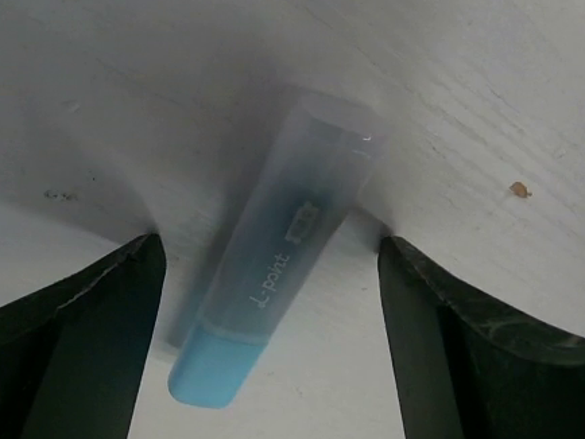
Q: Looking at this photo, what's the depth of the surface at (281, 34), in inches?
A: 4.2 in, roughly.
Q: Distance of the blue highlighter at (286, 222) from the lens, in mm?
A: About 126 mm from the camera.
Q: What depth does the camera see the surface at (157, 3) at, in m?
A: Estimated at 0.102 m.
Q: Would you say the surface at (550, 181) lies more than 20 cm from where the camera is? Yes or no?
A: no
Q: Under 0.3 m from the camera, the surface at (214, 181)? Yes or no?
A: yes
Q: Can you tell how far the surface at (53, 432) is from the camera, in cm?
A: Looks like 8.5 cm.
